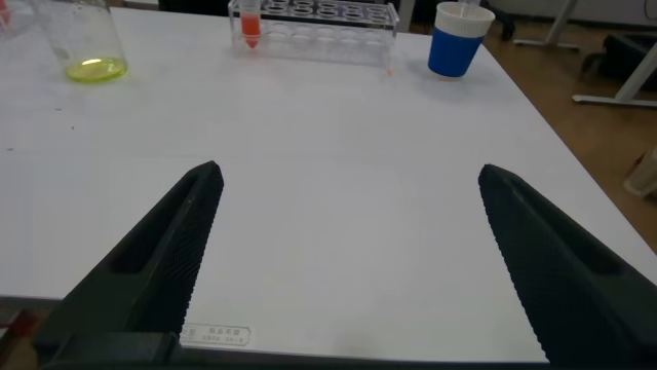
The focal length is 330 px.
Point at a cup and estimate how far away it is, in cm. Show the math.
Position in the image: (464, 20)
Edge pixels: (433, 37), (480, 44)
Size in the image = sqrt((480 - 433)^2 + (44 - 37)^2) = 48 px
Physical size: about 6.4 cm
Distance from the camera = focal length * physical size / size in the image = 330 * 6.4 / 48 = 44.0 cm
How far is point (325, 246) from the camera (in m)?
0.269
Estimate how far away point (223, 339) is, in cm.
21.0
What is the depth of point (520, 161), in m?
0.369
